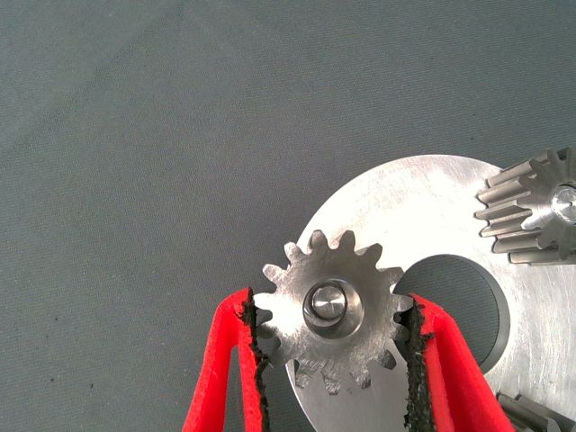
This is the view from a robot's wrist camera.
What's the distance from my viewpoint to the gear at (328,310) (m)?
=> 0.088
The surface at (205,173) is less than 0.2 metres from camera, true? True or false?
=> true
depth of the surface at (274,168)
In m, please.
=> 0.153
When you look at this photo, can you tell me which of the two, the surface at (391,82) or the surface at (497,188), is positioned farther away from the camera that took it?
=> surface at (391,82)
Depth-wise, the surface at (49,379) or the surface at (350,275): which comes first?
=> surface at (350,275)
